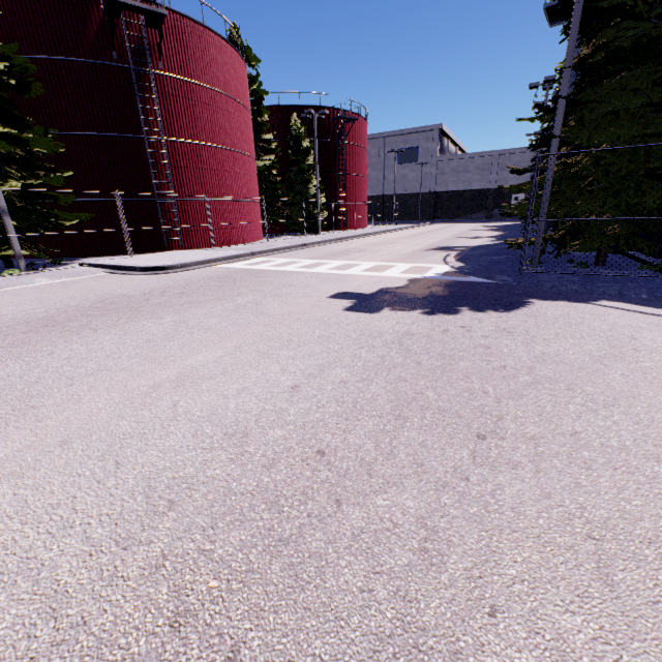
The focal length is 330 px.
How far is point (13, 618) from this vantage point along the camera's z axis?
1725 millimetres

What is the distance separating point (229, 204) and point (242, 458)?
2249 centimetres

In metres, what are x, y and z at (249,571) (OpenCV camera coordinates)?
(-0.47, 1.39, 1.91)

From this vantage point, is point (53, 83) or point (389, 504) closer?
point (389, 504)

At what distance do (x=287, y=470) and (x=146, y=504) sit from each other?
102cm

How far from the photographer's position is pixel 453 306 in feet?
23.1

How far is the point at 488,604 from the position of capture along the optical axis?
5.62 feet

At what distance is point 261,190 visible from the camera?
3077cm

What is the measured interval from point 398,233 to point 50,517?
108 ft

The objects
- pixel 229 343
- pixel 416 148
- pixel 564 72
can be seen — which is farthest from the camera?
pixel 416 148

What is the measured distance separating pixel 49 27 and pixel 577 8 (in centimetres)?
2118

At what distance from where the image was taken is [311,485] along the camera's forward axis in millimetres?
2504

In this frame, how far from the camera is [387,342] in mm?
5195

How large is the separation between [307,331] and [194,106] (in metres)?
20.1

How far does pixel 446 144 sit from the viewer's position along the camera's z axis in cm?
6619

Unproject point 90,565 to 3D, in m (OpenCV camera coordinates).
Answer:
(-1.44, 1.40, 1.98)

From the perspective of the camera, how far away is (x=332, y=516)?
2240 mm

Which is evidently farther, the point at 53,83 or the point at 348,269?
the point at 53,83

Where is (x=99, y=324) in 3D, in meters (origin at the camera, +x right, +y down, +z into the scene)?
(-4.64, -0.13, 6.64)

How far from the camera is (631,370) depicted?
4.07 meters

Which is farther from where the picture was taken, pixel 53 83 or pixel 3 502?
pixel 53 83

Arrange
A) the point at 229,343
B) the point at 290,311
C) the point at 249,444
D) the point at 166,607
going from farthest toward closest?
the point at 290,311
the point at 229,343
the point at 249,444
the point at 166,607

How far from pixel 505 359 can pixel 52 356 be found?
22.0 ft
